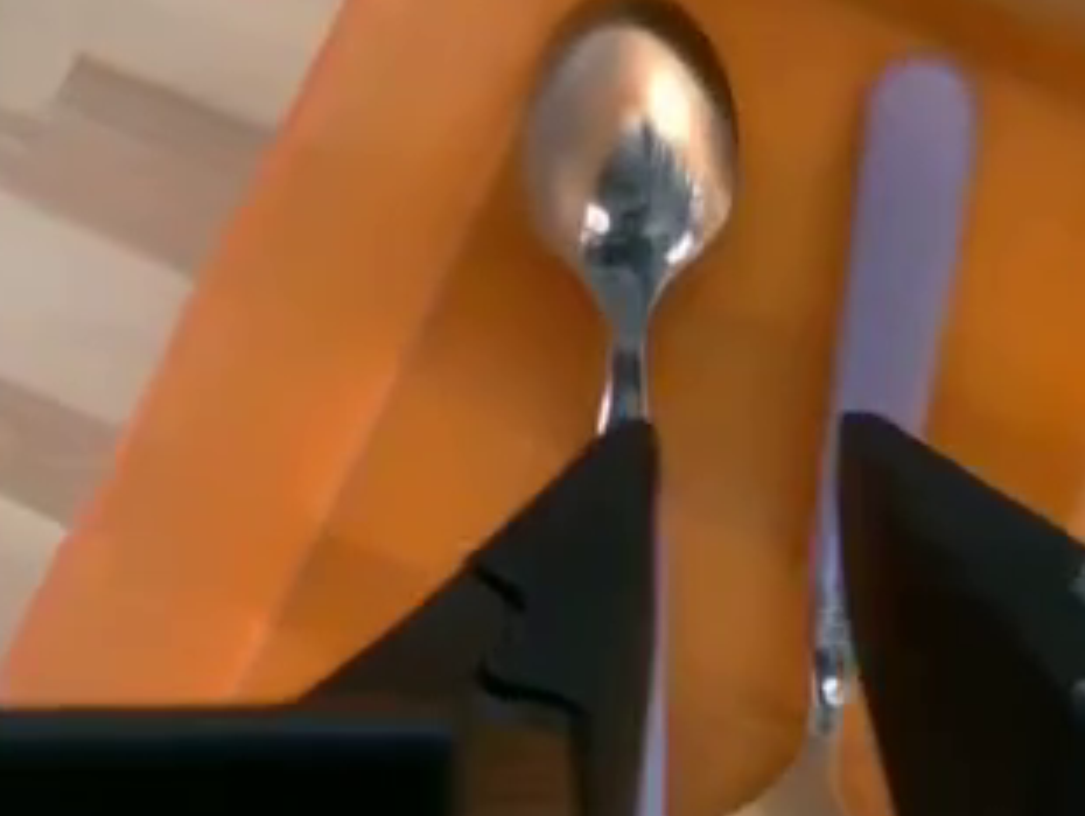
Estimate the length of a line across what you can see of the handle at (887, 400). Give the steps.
Physical span ~ 1.4 cm
Endpoints: (835, 393), (925, 405)
Apparent span = sqrt((925 - 835)**2 + (405 - 393)**2) = 91 px
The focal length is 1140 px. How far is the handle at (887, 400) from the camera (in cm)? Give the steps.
Distance from the camera = focal length * physical span / apparent span = 1140 * 1.4 / 91 = 17.5 cm
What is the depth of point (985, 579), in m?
0.071
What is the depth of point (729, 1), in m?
0.188
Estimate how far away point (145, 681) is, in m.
0.169
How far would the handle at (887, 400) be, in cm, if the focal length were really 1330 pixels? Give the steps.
Distance from the camera = focal length * physical span / apparent span = 1330 * 1.4 / 91 = 20.5 cm
